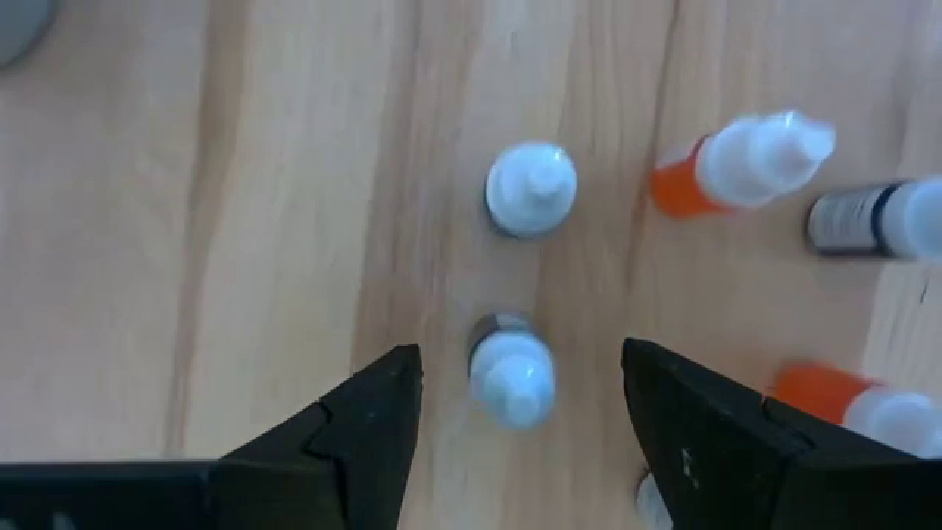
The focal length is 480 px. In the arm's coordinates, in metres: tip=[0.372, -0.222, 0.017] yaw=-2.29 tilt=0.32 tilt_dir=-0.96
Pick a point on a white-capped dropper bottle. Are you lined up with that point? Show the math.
White-capped dropper bottle: at (746, 164)
Spot straight below the gripper: (518, 353)
Error right in the picture ≈ 0.040 m
Error up in the picture ≈ 0.039 m
Picture right, in the arm's axes = (cos(yaw), sin(yaw)) = (cos(-2.29), sin(-2.29)) = (-0.659, -0.752)
Picture up, in the arm's axes = (-sin(yaw), cos(yaw)) = (0.752, -0.659)
Move = error right * picture right + error up * picture up = 0.040 * (-0.659, -0.752) + 0.039 * (0.752, -0.659) = (0.003, -0.056) m
Goal = tip + move = (0.372, -0.222) + (0.003, -0.056) = (0.375, -0.278) m
Distance to move = sqrt(0.003^2 + (-0.056)^2) = 0.056 m
Lined up (within 0.02 m)? 0.056 >= 0.02, so no
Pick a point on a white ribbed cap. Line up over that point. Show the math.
White ribbed cap: at (532, 177)
Spot straight below the gripper: (518, 353)
Error right in the picture ≈ -0.002 m
Error up in the picture ≈ 0.036 m
Picture right, in the arm's axes = (cos(yaw), sin(yaw)) = (cos(-2.29), sin(-2.29)) = (-0.659, -0.752)
Picture up, in the arm's axes = (-sin(yaw), cos(yaw)) = (0.752, -0.659)
Move = error right * picture right + error up * picture up = -0.002 * (-0.659, -0.752) + 0.036 * (0.752, -0.659) = (0.028, -0.022) m
Goal = tip + move = (0.372, -0.222) + (0.028, -0.022) = (0.400, -0.244) m
Distance to move = sqrt(0.028^2 + (-0.022)^2) = 0.036 m
Lined up before moving (within 0.02 m)? 0.036 >= 0.02, so no
